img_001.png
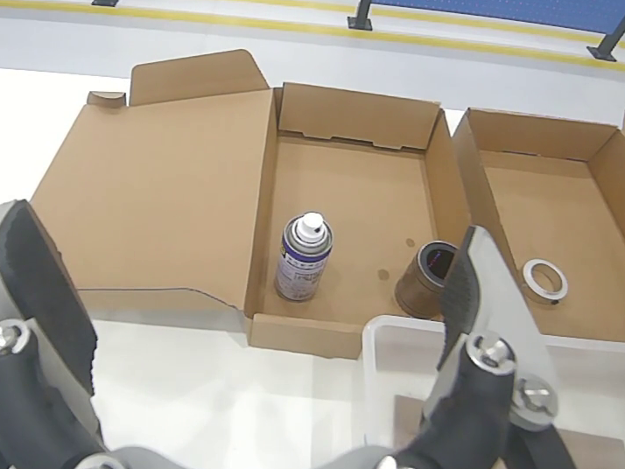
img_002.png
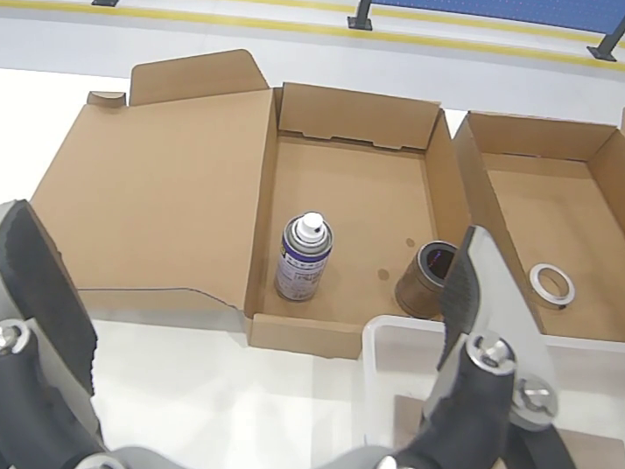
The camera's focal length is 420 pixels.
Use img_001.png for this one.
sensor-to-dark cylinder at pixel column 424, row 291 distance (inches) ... 15.3
